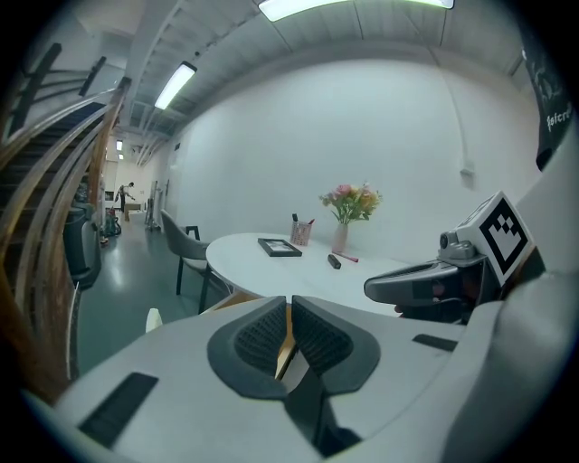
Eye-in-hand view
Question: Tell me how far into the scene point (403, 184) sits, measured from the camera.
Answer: about 58.7 centimeters

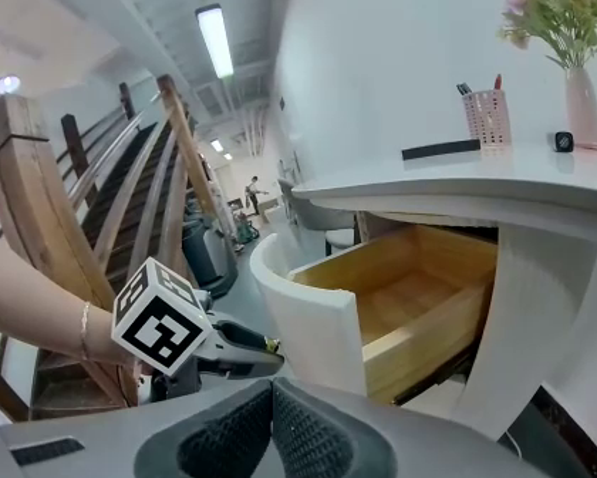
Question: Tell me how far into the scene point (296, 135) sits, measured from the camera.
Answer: about 289.8 centimeters

